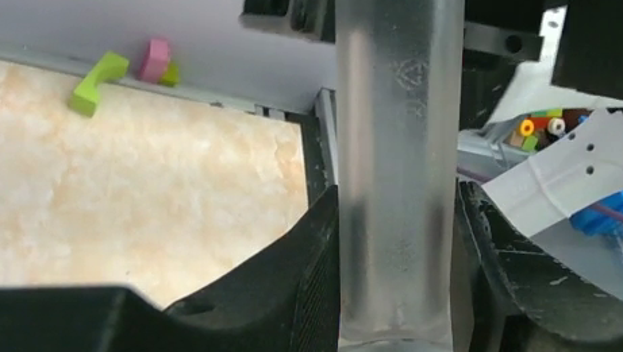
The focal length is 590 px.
[request] Which sits further from the lens, pixel (437, 320) or pixel (157, 278)? Use a full sentence.
[reply] From the camera's viewpoint, the farther of pixel (157, 278) and pixel (437, 320) is pixel (157, 278).
[request] Need depth of pixel (519, 316) from the camera. Measure in m. Tell me briefly.
[reply] By my estimate, pixel (519, 316) is 0.066 m from the camera.
[request] Please report the distance between the lens and pixel (8, 178). Measure in m. Tell me briefly.
[reply] The depth at pixel (8, 178) is 0.578 m.
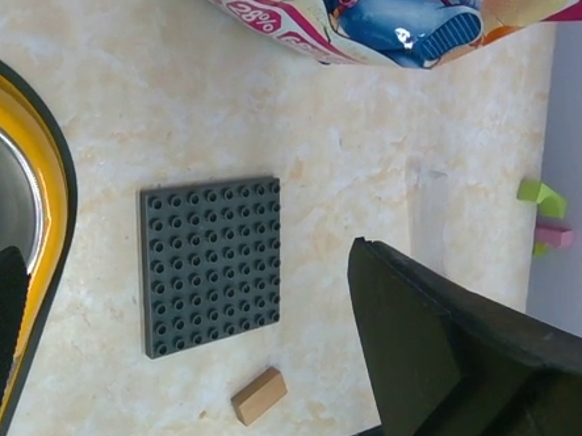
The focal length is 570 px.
[request] Which sits further from the lens, pixel (176, 124) or pixel (287, 334)? Use a full sentence.
[reply] From the camera's viewpoint, the farther of pixel (287, 334) and pixel (176, 124) is pixel (287, 334).
[request] Need depth of pixel (490, 107) from the camera. Measure in m. Tell me briefly.
[reply] By my estimate, pixel (490, 107) is 0.697 m from the camera.
[request] Please report the distance between the lens and pixel (183, 244). Measure in m. Tell me briefly.
[reply] The depth at pixel (183, 244) is 0.433 m.
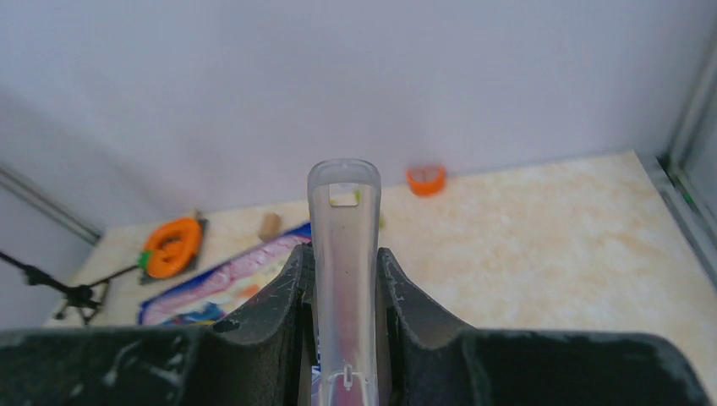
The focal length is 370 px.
[request] Which sits further from the lens, pixel (542, 229) or pixel (356, 268)? Use a full sentence.
[reply] From the camera's viewpoint, the farther of pixel (356, 268) and pixel (542, 229) is pixel (542, 229).
[request] Need depth of pixel (467, 285) from the camera. Measure in m. Tell me briefly.
[reply] By my estimate, pixel (467, 285) is 0.508 m from the camera.
[request] Please report the distance between the lens and pixel (555, 74). Measure in m. Tell me briefly.
[reply] The depth at pixel (555, 74) is 0.490 m.
